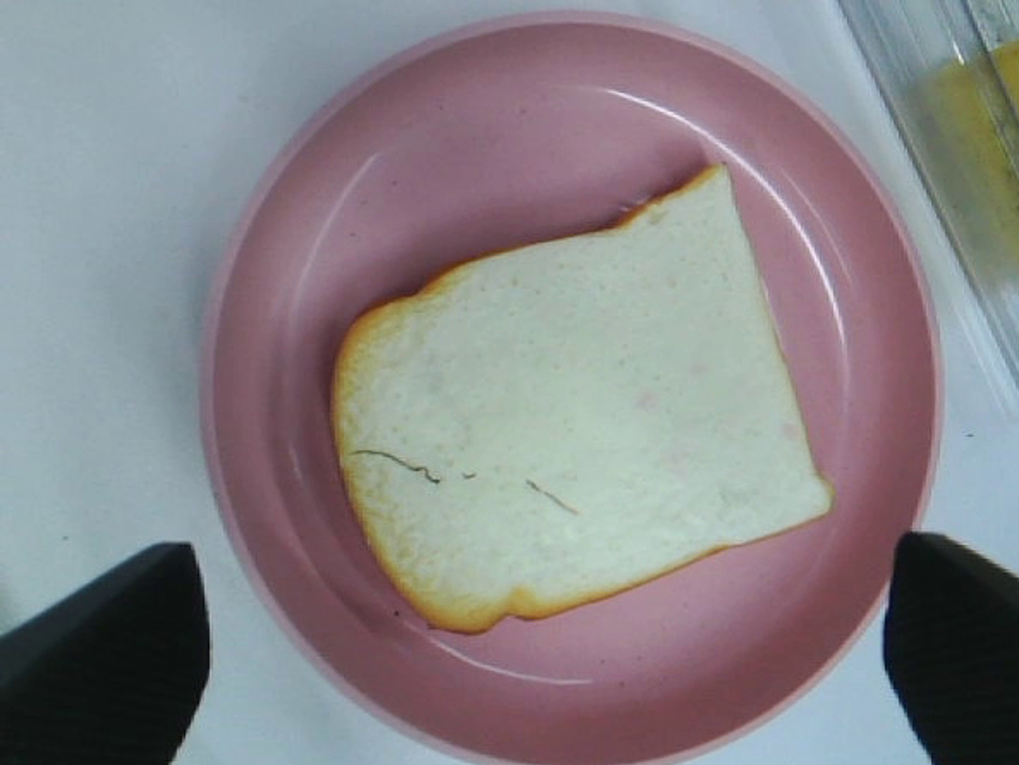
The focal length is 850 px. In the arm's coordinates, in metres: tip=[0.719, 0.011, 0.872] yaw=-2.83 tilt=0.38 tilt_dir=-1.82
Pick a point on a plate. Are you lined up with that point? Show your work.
Plate: pixel (518, 129)
Where the gripper would land: (453, 472)
Error right in the picture ≈ 0.020 m
Error up in the picture ≈ 0.097 m
Picture right, in the arm's axes = (cos(yaw), sin(yaw)) = (cos(-2.83), sin(-2.83)) = (-0.952, -0.307)
Picture up, in the arm's axes = (-sin(yaw), cos(yaw)) = (0.307, -0.952)
Move = error right × picture right + error up × picture up = 0.020 × (-0.952, -0.307) + 0.097 × (0.307, -0.952) = (0.011, -0.098) m
Goal = tip + move = (0.719, 0.011) + (0.011, -0.098) = (0.730, -0.087) m
Length of the move = √(0.011² + (-0.098)²) = 0.099 m
Lined up (within 0.02 m)? 0.099 ≥ 0.02, so no
